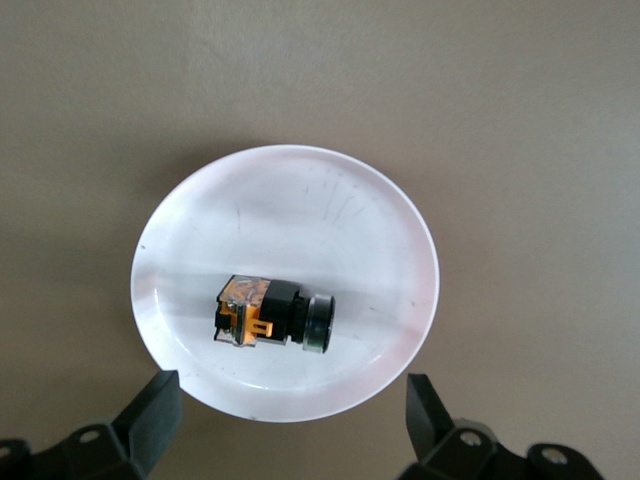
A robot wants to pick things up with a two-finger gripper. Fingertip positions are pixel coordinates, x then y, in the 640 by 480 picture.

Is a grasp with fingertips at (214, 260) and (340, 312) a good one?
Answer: Yes

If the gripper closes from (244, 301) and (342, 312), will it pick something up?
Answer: No

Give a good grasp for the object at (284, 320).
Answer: [[267, 250], [271, 353]]

